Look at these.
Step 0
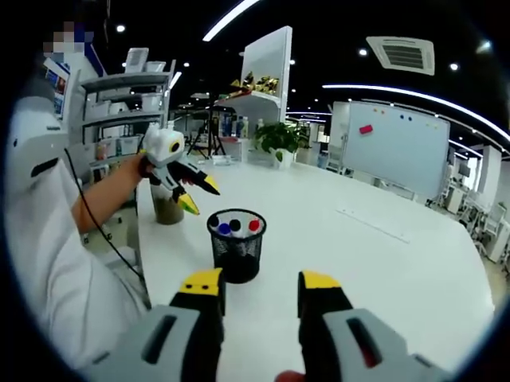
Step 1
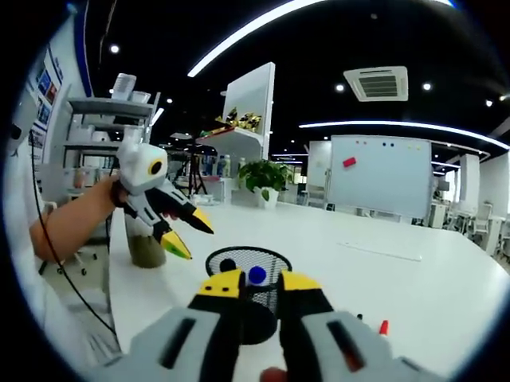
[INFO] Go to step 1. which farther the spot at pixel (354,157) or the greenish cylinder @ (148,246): The spot at pixel (354,157).
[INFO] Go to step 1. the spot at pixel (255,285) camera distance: 4.8 inches.
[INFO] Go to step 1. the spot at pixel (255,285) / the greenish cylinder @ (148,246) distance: 9.5 inches.
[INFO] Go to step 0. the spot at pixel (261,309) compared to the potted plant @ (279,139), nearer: The spot at pixel (261,309).
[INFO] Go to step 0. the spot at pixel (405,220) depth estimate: 18.8 inches.
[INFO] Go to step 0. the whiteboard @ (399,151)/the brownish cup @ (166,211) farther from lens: The whiteboard.
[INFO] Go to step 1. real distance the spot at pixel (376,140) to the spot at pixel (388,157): 6.5 inches.
